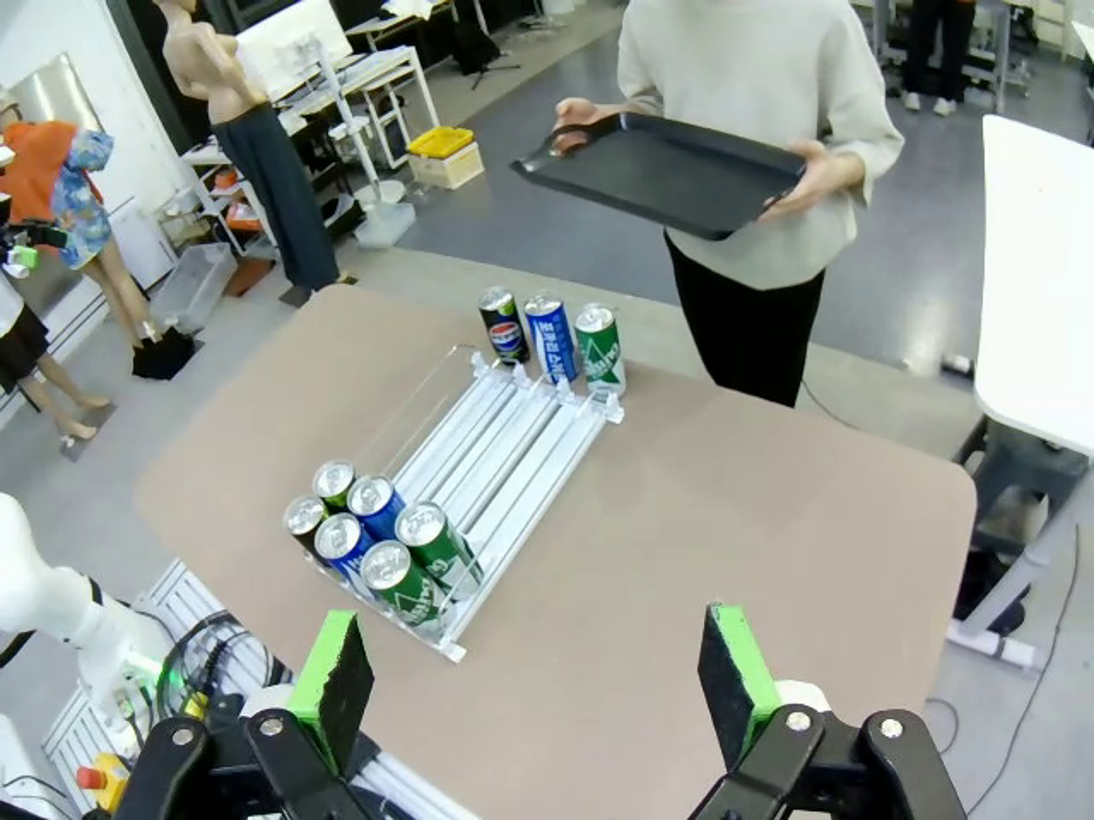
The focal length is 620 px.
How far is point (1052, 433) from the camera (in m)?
0.638
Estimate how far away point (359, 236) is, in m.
3.014
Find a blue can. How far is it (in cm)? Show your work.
Location: (373, 499)
Edges: (361, 522), (397, 493)
Size in pixels = sqrt((397 - 361)**2 + (522 - 493)**2) = 46 px
True size ~ 4.8 cm
Distance from the camera = focal length * true size / size in pixels = 620 * 4.8 / 46 = 64.7 cm
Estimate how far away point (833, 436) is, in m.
0.711
